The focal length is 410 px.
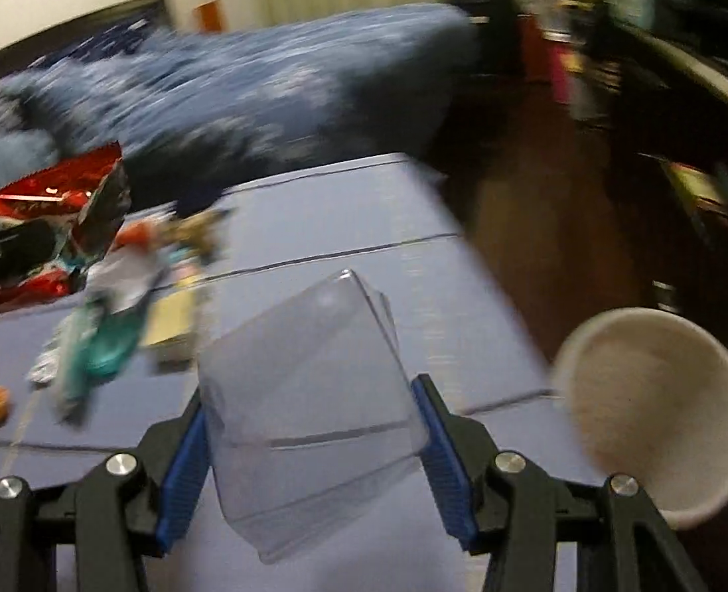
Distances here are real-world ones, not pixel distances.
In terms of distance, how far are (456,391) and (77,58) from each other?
2357 mm

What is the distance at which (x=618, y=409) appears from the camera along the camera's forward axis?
0.431 m

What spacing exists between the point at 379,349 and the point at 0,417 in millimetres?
335

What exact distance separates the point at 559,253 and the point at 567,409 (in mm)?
994

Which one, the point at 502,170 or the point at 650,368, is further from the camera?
the point at 502,170

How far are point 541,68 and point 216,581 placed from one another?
2.875m

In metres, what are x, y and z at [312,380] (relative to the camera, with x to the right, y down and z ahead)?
(-0.013, 0.022, 0.103)

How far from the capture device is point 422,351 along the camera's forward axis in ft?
0.835

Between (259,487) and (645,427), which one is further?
(645,427)

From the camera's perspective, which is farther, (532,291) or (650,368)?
(532,291)

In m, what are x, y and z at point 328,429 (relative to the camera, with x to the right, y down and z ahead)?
(-0.008, 0.033, 0.096)

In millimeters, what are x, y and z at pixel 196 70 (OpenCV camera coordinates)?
(-407, -568, 849)

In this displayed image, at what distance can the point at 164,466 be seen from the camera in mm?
72

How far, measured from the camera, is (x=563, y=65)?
6.102 ft

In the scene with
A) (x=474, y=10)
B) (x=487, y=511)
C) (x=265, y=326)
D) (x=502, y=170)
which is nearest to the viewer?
(x=487, y=511)

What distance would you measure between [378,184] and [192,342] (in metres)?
0.261

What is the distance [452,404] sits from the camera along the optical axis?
22.3 cm

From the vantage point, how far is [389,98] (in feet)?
2.488

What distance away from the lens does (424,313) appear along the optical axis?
278 millimetres

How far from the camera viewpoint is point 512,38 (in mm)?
2129

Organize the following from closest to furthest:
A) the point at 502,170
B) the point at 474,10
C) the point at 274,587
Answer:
the point at 274,587
the point at 502,170
the point at 474,10

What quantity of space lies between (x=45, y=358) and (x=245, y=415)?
315mm

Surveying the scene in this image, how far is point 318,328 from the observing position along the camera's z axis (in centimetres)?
11.2
